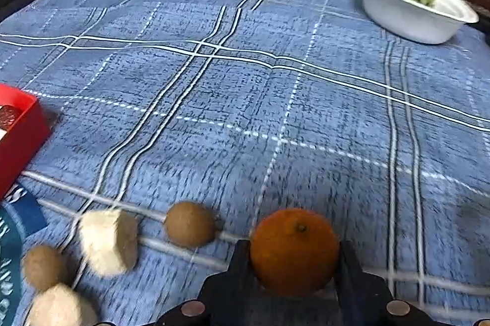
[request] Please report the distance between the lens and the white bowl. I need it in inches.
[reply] 10.5
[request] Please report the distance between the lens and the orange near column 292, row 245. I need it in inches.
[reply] 4.0
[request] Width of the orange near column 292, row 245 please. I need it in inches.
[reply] 1.3
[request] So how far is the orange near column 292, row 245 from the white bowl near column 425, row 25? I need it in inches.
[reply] 11.0
